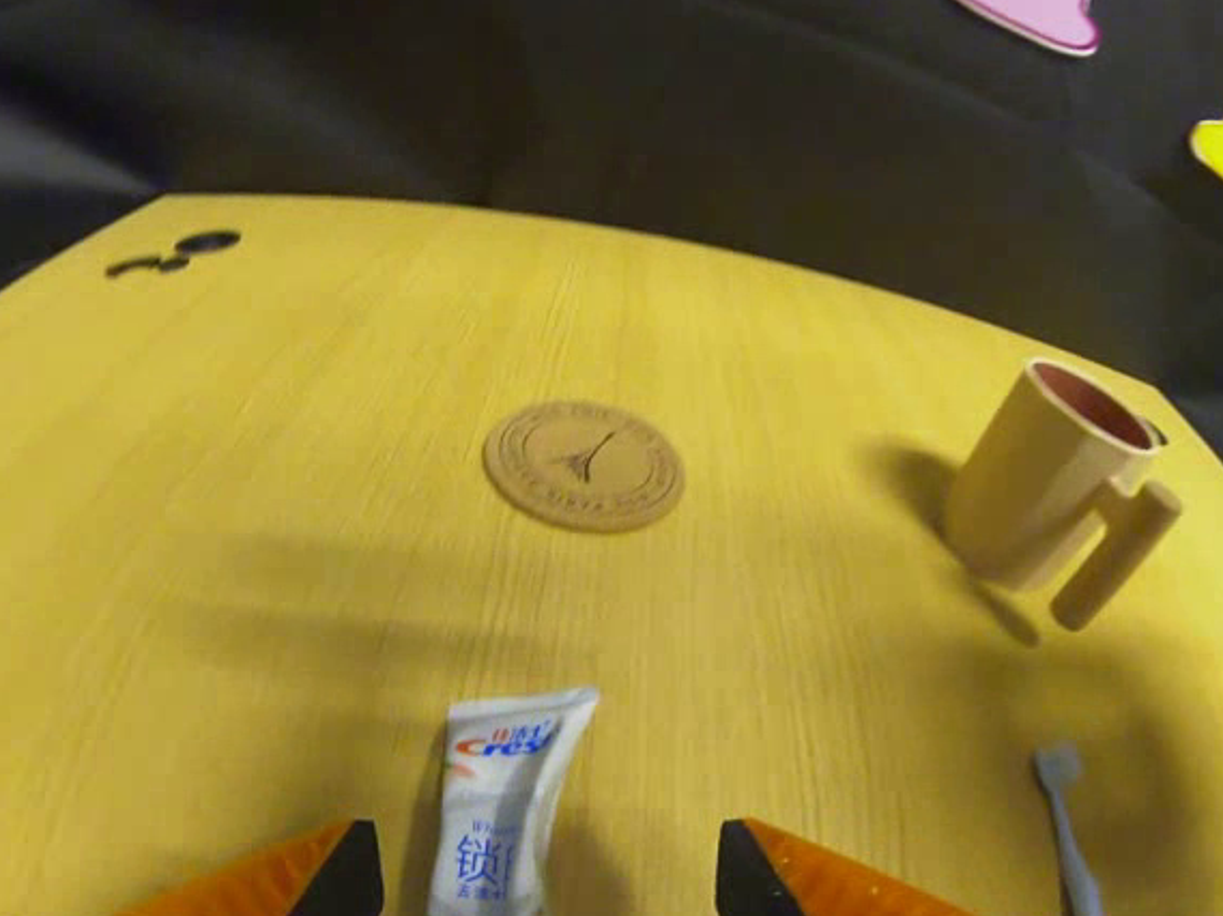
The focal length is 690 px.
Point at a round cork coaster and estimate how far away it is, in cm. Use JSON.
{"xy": [585, 469], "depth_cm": 30.3}
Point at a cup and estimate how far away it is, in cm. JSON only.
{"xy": [1052, 487], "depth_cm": 25.3}
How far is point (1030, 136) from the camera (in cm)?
35.7
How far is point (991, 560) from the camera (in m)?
0.30
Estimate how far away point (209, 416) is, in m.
0.29
